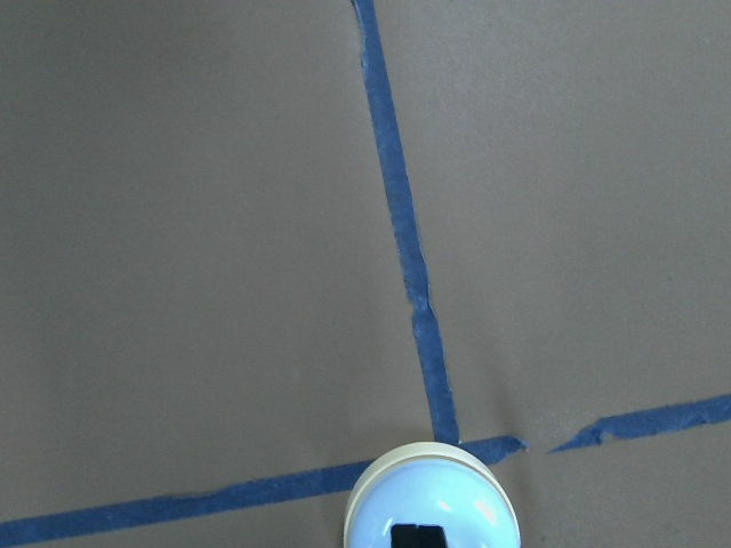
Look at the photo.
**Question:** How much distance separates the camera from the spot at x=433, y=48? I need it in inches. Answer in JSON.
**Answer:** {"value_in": 8.7}

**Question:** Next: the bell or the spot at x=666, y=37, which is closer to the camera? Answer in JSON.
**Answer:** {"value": "bell"}

